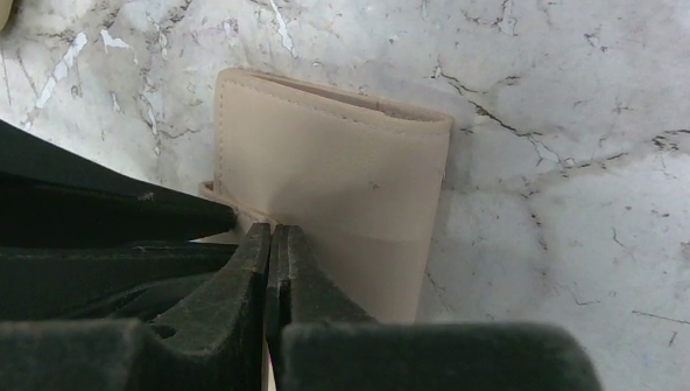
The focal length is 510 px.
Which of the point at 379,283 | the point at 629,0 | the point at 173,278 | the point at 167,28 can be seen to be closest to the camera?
the point at 629,0

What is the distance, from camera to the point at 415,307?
0.492 ft

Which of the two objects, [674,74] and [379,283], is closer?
[674,74]

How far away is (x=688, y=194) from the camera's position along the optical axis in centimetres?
11.1

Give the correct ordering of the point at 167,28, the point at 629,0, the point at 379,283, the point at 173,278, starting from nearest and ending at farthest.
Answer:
the point at 629,0
the point at 173,278
the point at 379,283
the point at 167,28

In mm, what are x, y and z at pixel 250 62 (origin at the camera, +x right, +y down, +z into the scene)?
(-31, -43, 160)

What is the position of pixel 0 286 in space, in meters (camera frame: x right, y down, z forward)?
(-0.063, 0.017, 0.088)

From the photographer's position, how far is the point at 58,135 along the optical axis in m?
0.236

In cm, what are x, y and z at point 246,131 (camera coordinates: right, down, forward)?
(-3.1, -2.0, 15.6)

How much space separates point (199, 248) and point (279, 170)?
0.033 m

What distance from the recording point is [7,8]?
0.714ft

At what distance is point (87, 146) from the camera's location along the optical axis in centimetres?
22.4

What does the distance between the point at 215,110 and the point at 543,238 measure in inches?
4.10

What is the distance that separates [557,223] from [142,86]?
0.154 m

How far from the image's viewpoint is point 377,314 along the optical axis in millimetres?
153

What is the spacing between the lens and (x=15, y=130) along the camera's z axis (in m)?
0.106

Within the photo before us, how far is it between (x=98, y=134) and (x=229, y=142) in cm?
9.2

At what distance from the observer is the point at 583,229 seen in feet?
0.405

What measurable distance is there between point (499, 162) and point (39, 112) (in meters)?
0.225

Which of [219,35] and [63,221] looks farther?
[219,35]

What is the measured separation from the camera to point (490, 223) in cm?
13.5

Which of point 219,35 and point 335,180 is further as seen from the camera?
point 219,35
